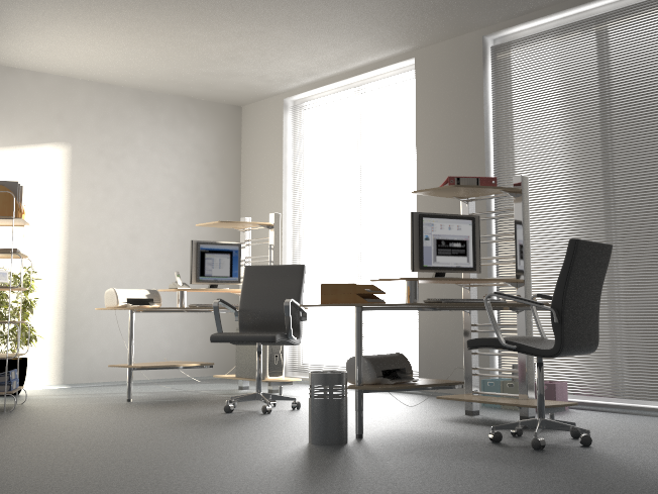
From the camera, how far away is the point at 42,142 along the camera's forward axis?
8.60 m

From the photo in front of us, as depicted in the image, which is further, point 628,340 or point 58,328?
point 58,328

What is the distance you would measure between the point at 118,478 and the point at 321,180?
17.9 feet

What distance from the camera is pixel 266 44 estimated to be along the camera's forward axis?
770cm

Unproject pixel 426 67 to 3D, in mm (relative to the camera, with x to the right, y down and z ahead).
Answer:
(850, -1568, 7718)

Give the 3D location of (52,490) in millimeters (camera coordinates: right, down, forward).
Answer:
(-1072, 943, 3581)

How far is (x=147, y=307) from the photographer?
7015 millimetres

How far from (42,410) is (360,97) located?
13.5ft

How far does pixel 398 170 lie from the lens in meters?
8.08

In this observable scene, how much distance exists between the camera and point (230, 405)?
630cm

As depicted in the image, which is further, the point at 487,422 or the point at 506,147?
the point at 506,147

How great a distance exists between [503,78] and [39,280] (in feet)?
15.3

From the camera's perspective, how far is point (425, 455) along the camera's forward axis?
14.3ft

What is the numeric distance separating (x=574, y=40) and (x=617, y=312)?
80.2 inches

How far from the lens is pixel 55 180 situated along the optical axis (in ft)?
28.4

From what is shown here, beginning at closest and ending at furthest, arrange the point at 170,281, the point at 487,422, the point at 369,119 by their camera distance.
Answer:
the point at 487,422 → the point at 369,119 → the point at 170,281

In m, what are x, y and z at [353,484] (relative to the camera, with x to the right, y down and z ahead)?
(0.10, 0.95, 3.64)

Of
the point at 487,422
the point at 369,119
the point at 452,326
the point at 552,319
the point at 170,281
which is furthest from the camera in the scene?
the point at 170,281

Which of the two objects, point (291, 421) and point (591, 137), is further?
point (591, 137)

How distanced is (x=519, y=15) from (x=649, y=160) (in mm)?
1643

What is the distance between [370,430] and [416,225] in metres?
1.28

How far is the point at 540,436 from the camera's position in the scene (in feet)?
16.3

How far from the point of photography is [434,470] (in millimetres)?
3943
